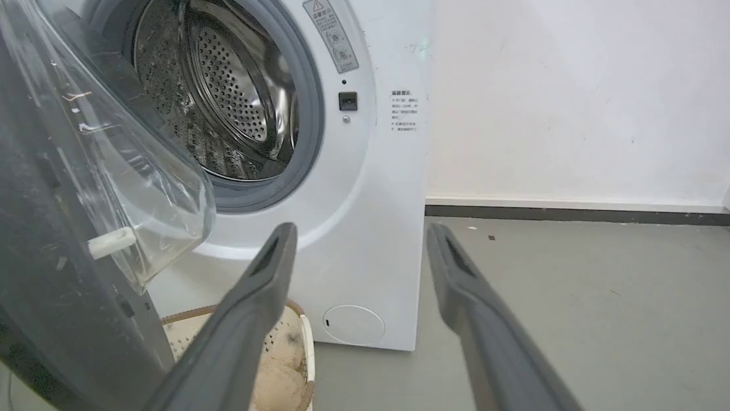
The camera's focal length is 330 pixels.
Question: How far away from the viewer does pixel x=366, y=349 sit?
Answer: 64.1 cm

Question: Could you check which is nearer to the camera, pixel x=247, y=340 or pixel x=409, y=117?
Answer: pixel x=247, y=340

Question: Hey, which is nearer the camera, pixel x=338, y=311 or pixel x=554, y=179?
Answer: pixel x=338, y=311

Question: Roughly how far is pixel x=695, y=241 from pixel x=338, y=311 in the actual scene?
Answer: 102.1 cm

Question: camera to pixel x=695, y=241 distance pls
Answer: 87.5 cm

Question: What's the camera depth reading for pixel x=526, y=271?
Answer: 81.8 cm

